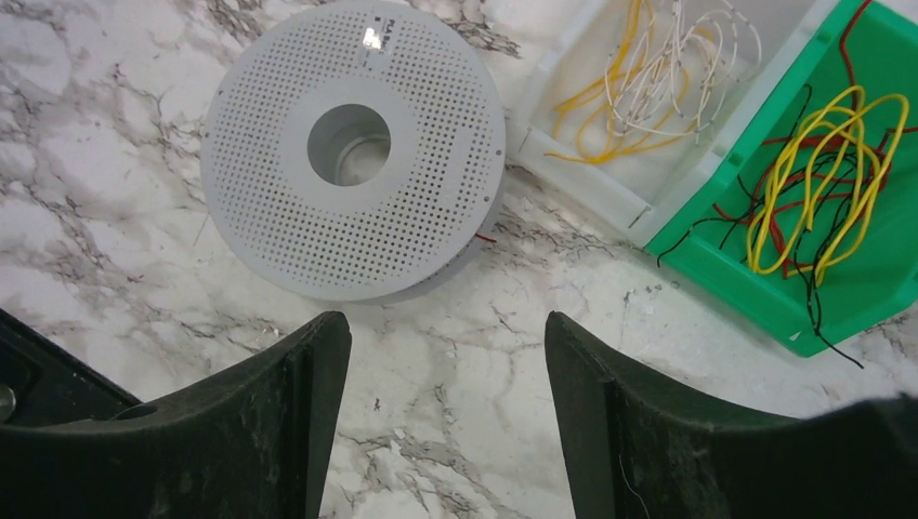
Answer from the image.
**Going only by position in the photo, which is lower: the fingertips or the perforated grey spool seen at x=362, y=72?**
The fingertips are lower in the photo.

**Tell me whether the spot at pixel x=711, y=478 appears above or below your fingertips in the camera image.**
In the camera image, the spot at pixel x=711, y=478 is below the fingertips.

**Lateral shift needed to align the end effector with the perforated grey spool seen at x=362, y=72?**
About 2.3 inches left, I think.

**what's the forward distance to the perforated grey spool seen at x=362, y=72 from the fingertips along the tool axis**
Around 8.1 inches forward.

